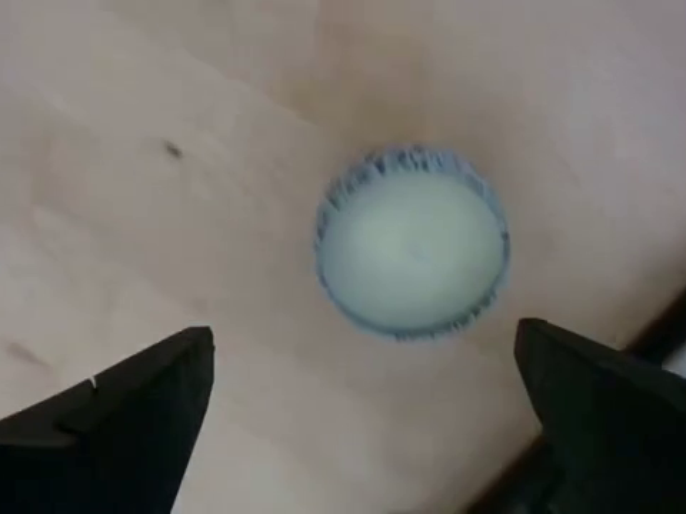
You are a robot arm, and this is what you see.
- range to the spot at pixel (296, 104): 161 millimeters
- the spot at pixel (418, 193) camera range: 140 millimeters
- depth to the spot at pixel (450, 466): 223 millimeters
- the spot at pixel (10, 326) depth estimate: 207 millimeters
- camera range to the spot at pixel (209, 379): 99 millimeters
